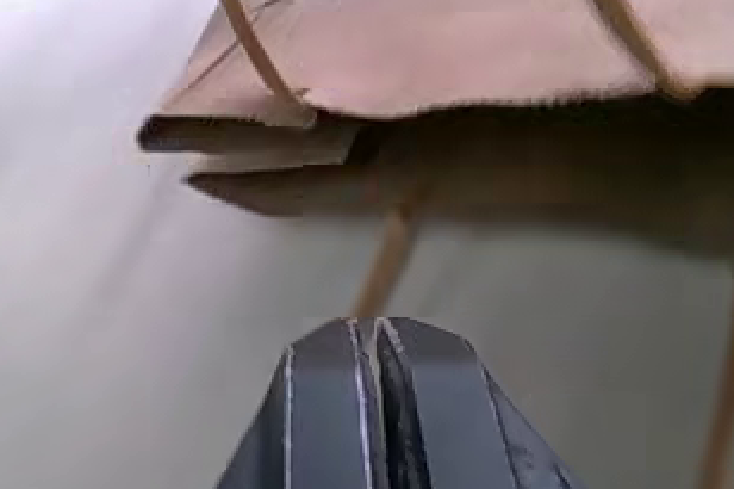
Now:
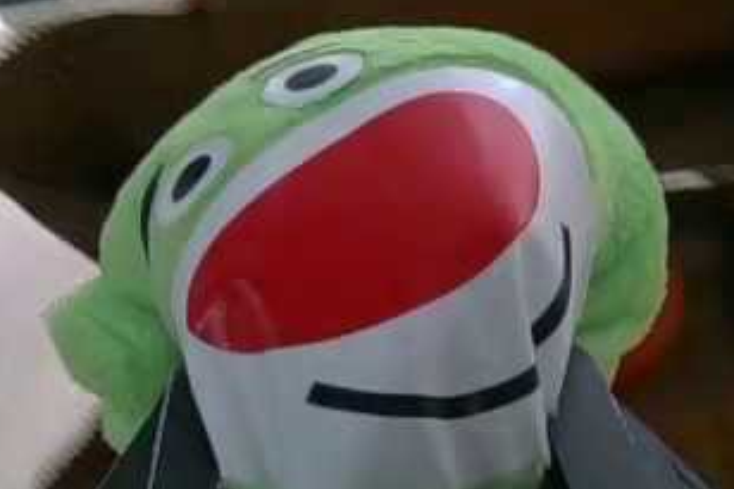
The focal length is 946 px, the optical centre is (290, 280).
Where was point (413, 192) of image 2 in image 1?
moved
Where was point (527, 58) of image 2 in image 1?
moved
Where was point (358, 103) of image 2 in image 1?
moved
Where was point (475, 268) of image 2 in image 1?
moved
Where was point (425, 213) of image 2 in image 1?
moved
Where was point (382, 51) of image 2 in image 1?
moved
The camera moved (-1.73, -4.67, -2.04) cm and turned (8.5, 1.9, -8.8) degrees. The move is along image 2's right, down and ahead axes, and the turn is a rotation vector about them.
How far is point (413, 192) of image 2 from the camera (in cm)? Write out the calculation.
Match in image 1: it moved, so can't triangulate
Depth ~ 6.9 cm
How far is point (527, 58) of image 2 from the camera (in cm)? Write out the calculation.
Match in image 1: it moved, so can't triangulate
Depth ~ 8.5 cm
